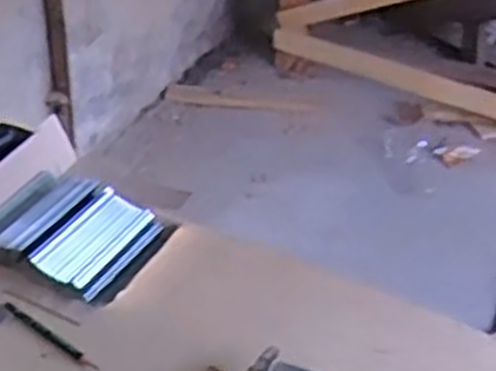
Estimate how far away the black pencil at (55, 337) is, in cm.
70.0
